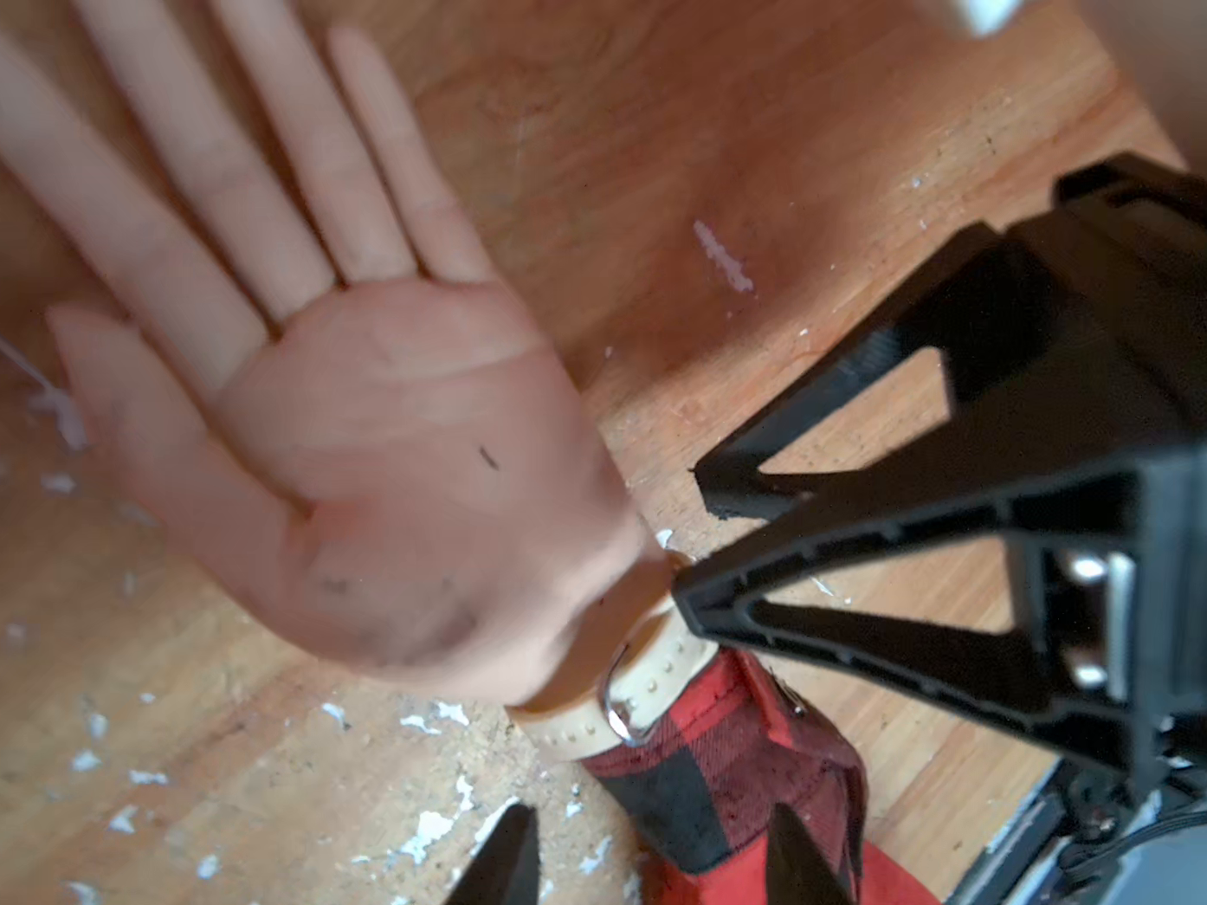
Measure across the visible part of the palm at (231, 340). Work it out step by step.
Real span ≈ 8.3 cm
Edges: (89, 423), (459, 208)
Span in pixels = √((459 − 89)² + (423 − 208)²) = 428 px
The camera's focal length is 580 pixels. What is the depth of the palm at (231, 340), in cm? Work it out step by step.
Depth = focal length × real span / span in pixels = 580 × 8.3 / 428 = 11.2 cm
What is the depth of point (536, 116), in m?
0.16
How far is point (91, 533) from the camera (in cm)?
13.2
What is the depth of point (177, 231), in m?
0.11
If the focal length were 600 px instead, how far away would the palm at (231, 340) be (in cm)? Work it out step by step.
Depth = focal length × real span / span in pixels = 600 × 8.3 / 428 = 11.6 cm
